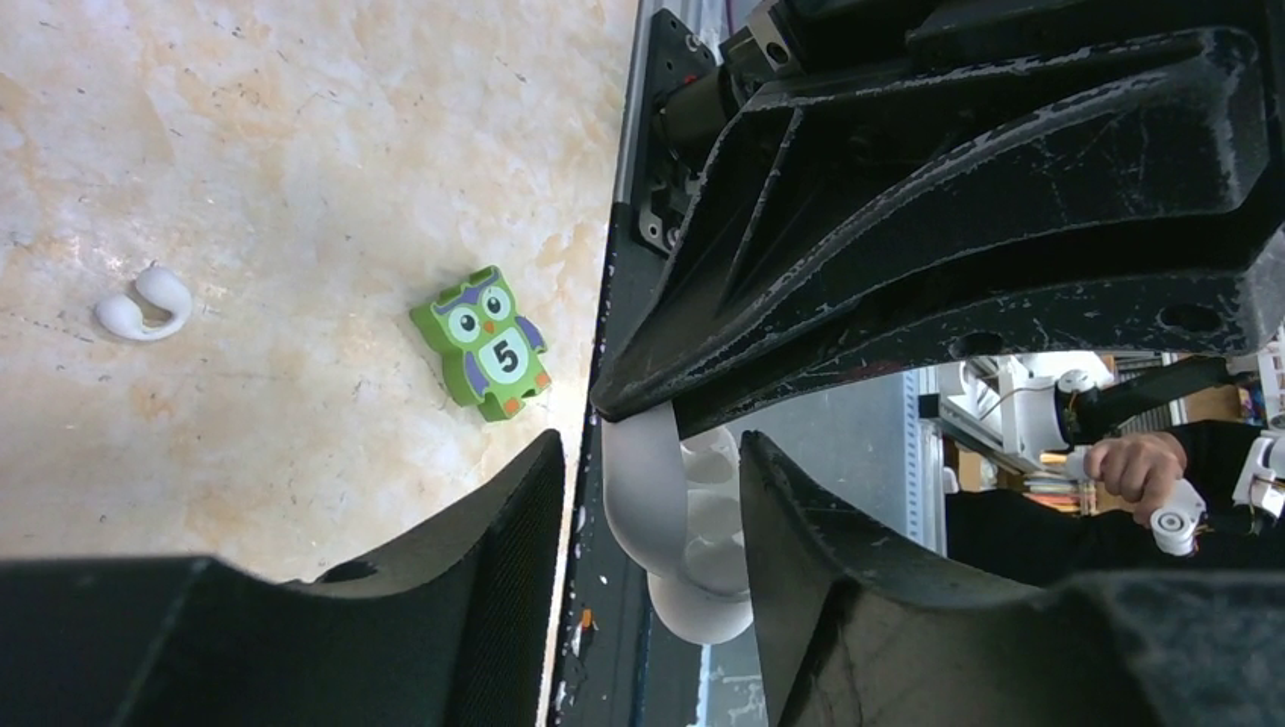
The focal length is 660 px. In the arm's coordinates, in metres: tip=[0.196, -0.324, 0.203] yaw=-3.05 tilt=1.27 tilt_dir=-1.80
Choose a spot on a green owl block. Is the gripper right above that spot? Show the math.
Green owl block: pixel (488, 341)
Where the gripper would land: (653, 448)
Error right in the image ≈ 0.059 m, ignoring height (the point only appears left of the landing spot because of the viewpoint)
Error up in the image ≈ 0.077 m
Image right, in the arm's axes = (cos(yaw), sin(yaw)) = (cos(-3.05), sin(-3.05)) = (-0.996, -0.091)
Image up, in the arm's axes = (-sin(yaw), cos(yaw)) = (0.091, -0.996)
Move = error right × image right + error up × image up = 0.059 × (-0.996, -0.091) + 0.077 × (0.091, -0.996) = (-0.052, -0.082) m
Target = tip + move = (0.196, -0.324) + (-0.052, -0.082) = (0.144, -0.406) m
Distance to move = √((-0.052)² + (-0.082)²) = 0.097 m
Lined up (within 0.02 m)? 0.097 ≥ 0.02, so no
